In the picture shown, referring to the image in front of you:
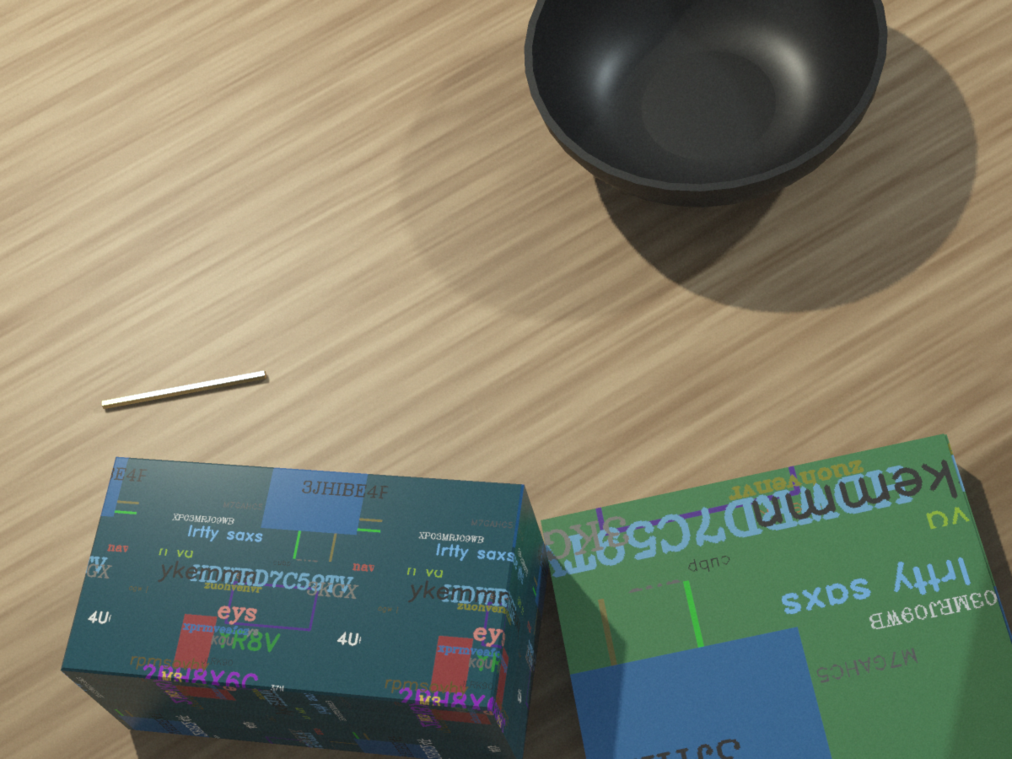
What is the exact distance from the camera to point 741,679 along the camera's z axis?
56.9cm

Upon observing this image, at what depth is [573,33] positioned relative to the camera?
692mm

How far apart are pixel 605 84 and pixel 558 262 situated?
78mm

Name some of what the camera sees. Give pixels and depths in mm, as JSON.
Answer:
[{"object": "bowl", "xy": [703, 89], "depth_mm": 693}]

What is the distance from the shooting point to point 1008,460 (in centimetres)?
60.8

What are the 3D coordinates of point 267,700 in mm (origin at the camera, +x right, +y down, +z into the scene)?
(-74, 99, 551)

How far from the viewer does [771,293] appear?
2.137 feet

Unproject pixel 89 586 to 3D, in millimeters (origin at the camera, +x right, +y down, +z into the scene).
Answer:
(-132, 66, 565)

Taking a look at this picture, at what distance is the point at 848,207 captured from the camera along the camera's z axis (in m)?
0.66

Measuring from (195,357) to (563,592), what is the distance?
7.06 inches

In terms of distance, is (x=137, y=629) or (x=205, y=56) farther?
(x=205, y=56)

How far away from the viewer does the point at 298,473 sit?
1.877 feet

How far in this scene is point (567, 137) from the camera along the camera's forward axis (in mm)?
643

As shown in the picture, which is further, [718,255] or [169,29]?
[169,29]

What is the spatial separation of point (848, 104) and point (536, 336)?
14.4 centimetres

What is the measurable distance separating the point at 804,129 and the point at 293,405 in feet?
0.72

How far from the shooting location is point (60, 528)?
2.133 ft
